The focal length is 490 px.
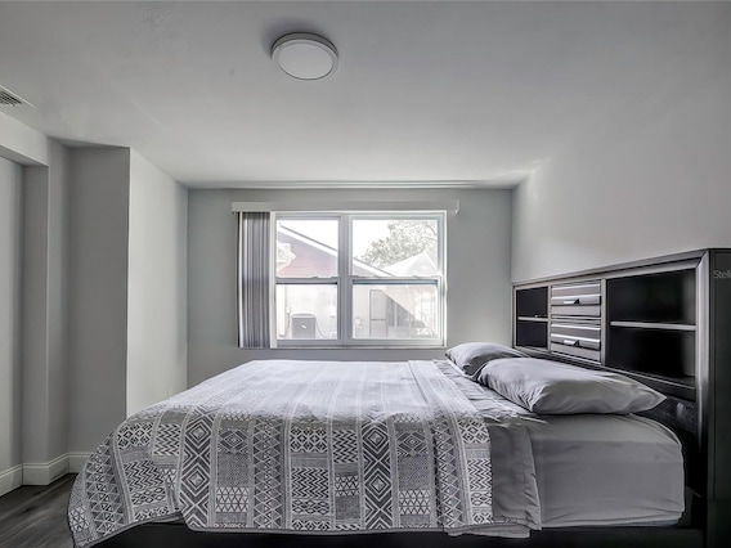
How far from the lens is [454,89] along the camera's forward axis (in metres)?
2.61

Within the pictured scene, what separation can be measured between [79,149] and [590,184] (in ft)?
12.2

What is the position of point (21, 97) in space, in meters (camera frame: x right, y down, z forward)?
(-1.95, -1.00, 2.68)

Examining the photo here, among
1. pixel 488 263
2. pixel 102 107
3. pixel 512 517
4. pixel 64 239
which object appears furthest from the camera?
pixel 488 263

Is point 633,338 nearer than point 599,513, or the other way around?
point 599,513

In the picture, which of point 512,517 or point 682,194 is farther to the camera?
point 682,194

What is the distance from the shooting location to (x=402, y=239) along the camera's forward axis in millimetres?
5057

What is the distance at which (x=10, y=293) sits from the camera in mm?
3233

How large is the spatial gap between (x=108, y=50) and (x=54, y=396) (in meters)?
2.53

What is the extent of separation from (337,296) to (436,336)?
109 centimetres

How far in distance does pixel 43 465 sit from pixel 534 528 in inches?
129

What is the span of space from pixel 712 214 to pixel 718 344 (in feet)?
2.50

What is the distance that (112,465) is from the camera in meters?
1.81

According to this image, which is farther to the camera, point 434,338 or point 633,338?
point 434,338

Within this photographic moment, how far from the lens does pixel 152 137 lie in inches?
132

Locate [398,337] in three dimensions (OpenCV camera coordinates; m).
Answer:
(0.33, 0.65, 5.00)

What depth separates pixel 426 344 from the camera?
4.91 m

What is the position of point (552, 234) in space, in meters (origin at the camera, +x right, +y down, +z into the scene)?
(1.48, -0.31, 3.90)

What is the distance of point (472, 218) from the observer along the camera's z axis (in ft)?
16.0

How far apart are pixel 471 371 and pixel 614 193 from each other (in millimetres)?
1388

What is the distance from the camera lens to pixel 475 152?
12.2 ft

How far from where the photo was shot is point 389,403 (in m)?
2.17

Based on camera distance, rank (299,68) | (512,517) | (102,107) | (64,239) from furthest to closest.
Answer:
(64,239) > (102,107) > (299,68) > (512,517)
